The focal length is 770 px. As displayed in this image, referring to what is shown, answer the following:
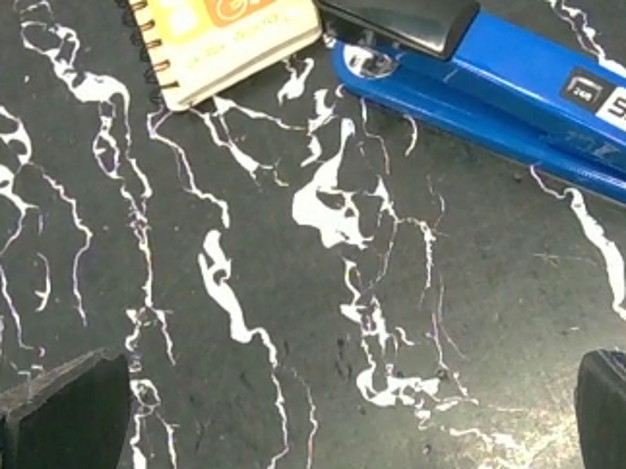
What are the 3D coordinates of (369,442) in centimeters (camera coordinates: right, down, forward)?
(2.1, 7.7, 27.7)

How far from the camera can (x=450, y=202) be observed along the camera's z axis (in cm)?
29.9

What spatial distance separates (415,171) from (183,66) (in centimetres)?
11.9

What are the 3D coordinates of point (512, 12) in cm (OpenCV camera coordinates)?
(8.4, -9.3, 31.8)

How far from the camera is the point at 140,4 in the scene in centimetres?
37.6

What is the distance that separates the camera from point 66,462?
0.12m

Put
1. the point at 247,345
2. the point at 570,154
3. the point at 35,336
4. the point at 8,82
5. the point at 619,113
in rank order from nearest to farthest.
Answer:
the point at 619,113, the point at 570,154, the point at 247,345, the point at 35,336, the point at 8,82

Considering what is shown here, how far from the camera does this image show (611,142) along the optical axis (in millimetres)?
249

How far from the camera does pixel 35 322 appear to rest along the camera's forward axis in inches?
13.69

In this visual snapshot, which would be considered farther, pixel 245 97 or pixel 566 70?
pixel 245 97

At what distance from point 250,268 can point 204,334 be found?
3.3cm

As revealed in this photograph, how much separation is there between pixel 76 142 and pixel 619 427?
0.31 metres

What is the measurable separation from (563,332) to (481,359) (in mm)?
31

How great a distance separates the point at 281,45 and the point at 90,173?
0.350 feet

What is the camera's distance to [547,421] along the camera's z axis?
0.26 metres

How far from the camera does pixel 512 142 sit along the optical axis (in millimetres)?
288

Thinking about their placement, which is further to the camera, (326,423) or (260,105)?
(260,105)

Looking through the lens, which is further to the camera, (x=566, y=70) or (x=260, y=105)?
(x=260, y=105)

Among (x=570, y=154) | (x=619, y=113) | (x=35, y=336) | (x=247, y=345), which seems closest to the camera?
(x=619, y=113)

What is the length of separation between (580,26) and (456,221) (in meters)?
0.10

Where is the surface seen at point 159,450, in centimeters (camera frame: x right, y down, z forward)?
(-6.0, 8.6, 30.6)

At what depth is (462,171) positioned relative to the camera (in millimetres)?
301

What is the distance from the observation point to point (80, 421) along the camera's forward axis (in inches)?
4.96
